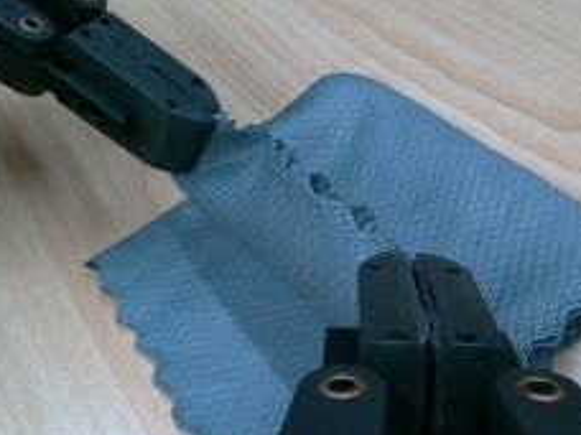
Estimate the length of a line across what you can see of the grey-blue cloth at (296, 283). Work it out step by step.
Physical size ≈ 12.4 cm
Endpoints: (146, 351), (537, 176)
Size in pixels = sqrt((537 - 146)^2 + (351 - 176)^2) = 428 px
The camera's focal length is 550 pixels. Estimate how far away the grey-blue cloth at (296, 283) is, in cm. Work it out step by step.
Distance from the camera = focal length * physical size / size in pixels = 550 * 12.4 / 428 = 15.9 cm
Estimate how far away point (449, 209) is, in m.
0.161
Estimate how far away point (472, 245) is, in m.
0.150
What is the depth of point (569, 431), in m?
0.064
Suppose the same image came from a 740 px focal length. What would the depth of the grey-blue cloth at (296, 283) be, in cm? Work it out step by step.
Distance from the camera = focal length * physical size / size in pixels = 740 * 12.4 / 428 = 21.4 cm
